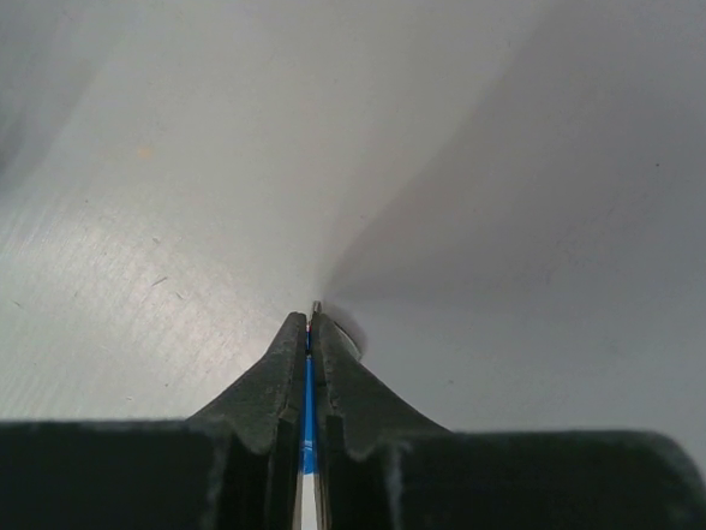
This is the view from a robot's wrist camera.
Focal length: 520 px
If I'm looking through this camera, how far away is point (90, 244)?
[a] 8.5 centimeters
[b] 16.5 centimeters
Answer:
[b] 16.5 centimeters
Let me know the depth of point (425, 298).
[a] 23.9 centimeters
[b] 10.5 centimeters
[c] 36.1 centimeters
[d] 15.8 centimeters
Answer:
[d] 15.8 centimeters
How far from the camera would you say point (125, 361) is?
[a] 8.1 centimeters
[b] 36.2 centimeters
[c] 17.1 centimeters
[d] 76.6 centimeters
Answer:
[c] 17.1 centimeters
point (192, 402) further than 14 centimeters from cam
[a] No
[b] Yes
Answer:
[b] Yes
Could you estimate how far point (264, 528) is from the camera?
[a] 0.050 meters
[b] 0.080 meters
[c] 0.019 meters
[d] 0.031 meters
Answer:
[a] 0.050 meters
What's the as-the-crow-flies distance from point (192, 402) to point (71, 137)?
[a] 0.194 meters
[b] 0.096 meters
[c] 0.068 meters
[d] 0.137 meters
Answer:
[b] 0.096 meters
